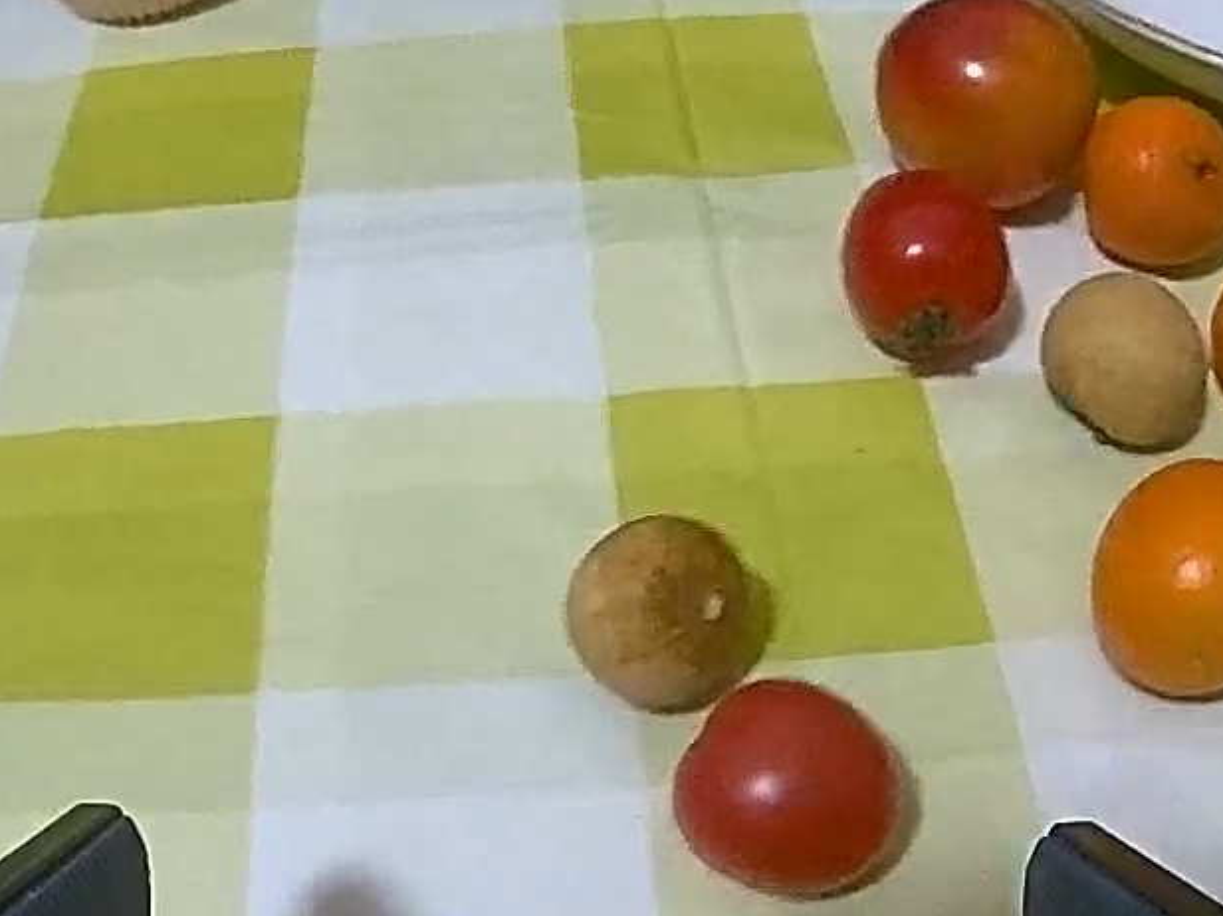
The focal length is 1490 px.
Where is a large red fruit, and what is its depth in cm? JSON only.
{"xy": [978, 74], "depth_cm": 26.0}
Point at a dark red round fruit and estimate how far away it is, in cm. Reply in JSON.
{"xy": [791, 790], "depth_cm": 18.5}
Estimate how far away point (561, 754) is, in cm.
21.1
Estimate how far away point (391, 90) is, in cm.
31.2
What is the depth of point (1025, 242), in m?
0.277
